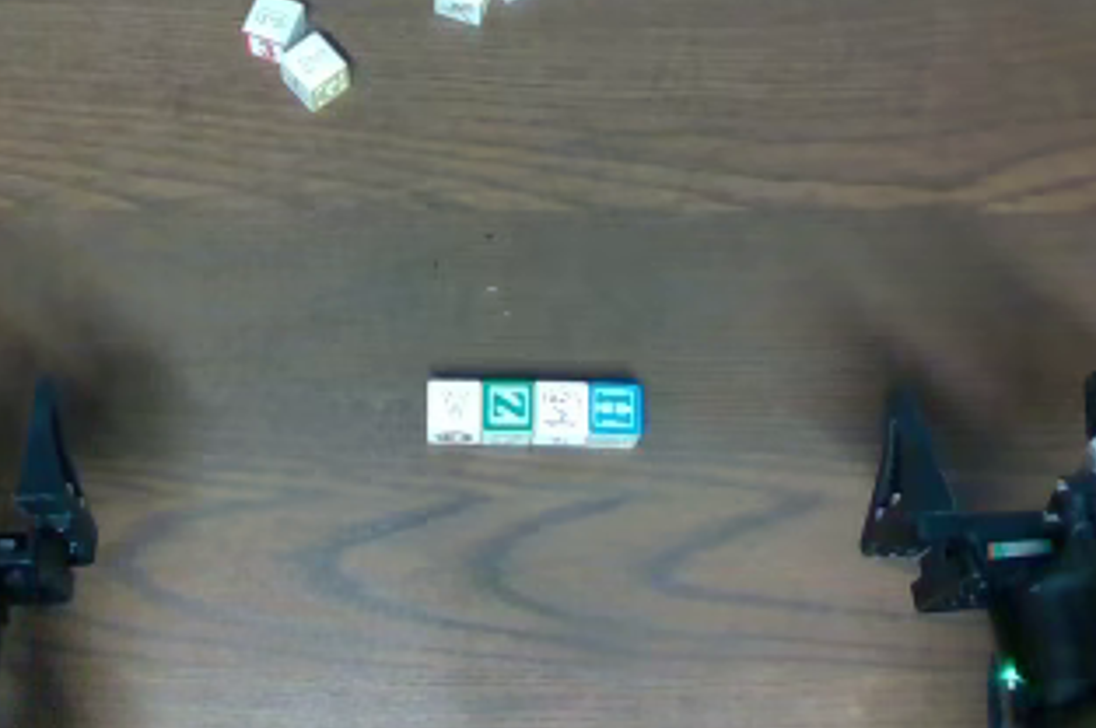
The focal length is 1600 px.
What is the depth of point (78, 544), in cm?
72.2
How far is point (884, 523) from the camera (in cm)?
73.7
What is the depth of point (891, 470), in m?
0.748
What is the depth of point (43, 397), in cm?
73.9
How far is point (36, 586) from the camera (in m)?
0.711
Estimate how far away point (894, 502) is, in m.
0.747
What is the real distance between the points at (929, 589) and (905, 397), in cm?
8.8
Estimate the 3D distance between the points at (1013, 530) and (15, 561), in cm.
43.0
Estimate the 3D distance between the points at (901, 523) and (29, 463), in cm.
38.5
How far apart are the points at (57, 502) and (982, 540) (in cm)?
39.9
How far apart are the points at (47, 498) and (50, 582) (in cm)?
4.1
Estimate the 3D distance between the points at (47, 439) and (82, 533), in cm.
4.6
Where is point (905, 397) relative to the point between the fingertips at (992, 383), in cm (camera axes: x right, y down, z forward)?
-4.7, 0.6, -1.9
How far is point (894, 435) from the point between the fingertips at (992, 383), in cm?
5.7
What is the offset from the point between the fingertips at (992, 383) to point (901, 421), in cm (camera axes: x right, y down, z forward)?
-5.0, 1.6, -2.4
